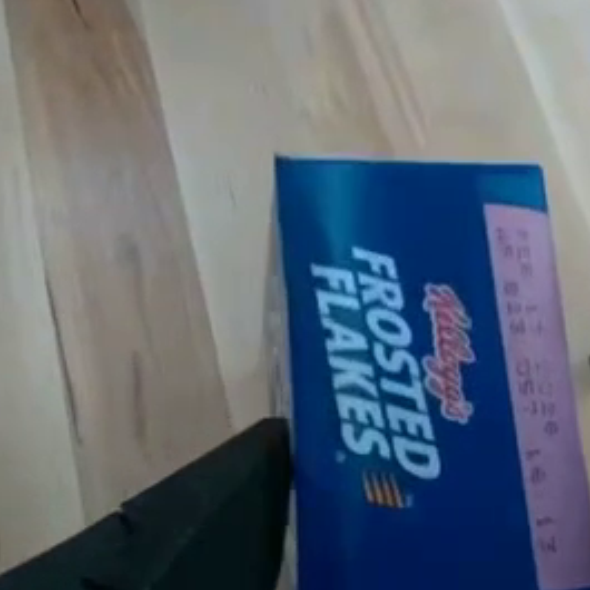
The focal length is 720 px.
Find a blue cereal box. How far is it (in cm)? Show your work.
Location: (448, 551)
Edge pixels: (292, 420), (571, 392)
Span in pixels = sqrt((571 - 292)^2 + (420 - 392)^2) = 280 px
Real span ≈ 3.7 cm
Depth = focal length * real span / span in pixels = 720 * 3.7 / 280 = 9.5 cm
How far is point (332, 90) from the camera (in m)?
0.258
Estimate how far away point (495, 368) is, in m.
0.096
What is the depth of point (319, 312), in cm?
9.5
